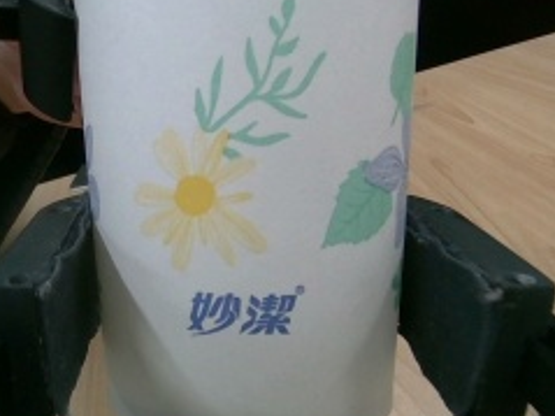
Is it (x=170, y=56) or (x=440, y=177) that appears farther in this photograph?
(x=440, y=177)

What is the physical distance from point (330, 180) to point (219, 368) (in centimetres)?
3.1

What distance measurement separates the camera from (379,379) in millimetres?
82

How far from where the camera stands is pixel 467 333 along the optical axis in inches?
2.85

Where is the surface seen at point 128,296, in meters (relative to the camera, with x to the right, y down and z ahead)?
(-0.022, 0.013, 0.074)

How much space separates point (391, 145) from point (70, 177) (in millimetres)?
462

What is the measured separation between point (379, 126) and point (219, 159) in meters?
0.02

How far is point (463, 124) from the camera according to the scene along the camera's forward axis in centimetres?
42.5

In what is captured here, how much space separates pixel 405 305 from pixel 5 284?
6.2cm

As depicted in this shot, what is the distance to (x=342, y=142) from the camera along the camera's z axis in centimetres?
6.9

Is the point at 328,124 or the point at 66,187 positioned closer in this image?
the point at 328,124

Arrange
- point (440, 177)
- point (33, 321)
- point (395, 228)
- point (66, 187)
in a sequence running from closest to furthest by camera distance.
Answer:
point (33, 321) < point (395, 228) < point (440, 177) < point (66, 187)

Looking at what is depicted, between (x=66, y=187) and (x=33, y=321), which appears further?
(x=66, y=187)

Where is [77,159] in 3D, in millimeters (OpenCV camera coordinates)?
(-221, -54, 532)

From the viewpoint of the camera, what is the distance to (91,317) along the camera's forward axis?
7.9 cm

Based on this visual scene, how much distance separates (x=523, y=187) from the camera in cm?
34.2

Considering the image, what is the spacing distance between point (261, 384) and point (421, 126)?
390 mm

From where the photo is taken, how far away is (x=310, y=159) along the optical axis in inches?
2.69

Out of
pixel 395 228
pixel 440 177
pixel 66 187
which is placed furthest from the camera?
pixel 66 187

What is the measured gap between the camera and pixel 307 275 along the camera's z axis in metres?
0.07

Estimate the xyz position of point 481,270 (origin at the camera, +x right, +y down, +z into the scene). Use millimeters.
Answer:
(27, 8, 73)

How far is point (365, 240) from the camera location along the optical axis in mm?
74
